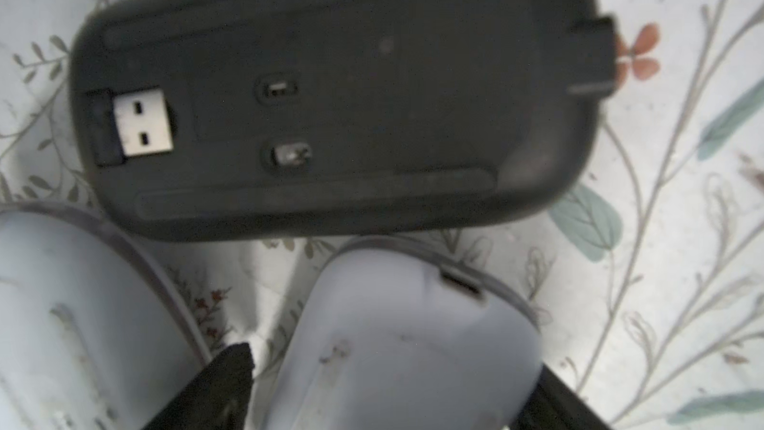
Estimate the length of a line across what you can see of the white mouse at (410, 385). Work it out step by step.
True size ≈ 5.2 cm
Edges: (290, 342), (510, 421)
Size in the image = √((510 − 290)² + (421 − 342)²) = 234 px
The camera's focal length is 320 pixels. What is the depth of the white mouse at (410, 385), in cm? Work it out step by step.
Distance = focal length × true size ÷ size in the image = 320 × 5.2 ÷ 234 = 7.1 cm
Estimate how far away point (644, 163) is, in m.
0.080
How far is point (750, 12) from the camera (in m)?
0.071
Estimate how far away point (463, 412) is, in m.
0.069
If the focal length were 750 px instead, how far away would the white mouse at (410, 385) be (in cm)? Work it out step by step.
Distance = focal length × true size ÷ size in the image = 750 × 5.2 ÷ 234 = 16.7 cm
